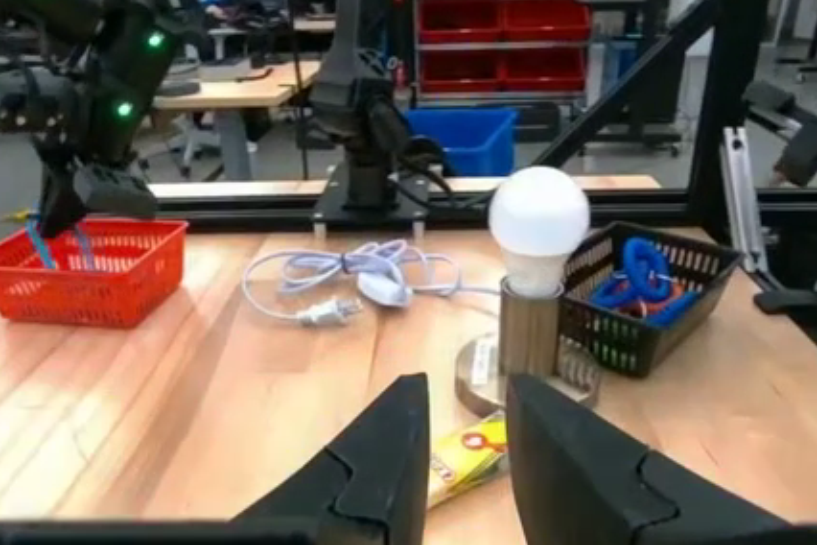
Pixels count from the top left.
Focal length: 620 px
left/right shift for the black basket at <628, 346>: right: 14 cm
the black basket at <628, 346> distance to camera: 42 cm
forward TCP travel left to the yellow packet at <470, 451>: 20 cm
Gripper-view vertical move to the yellow packet at <470, 451>: down
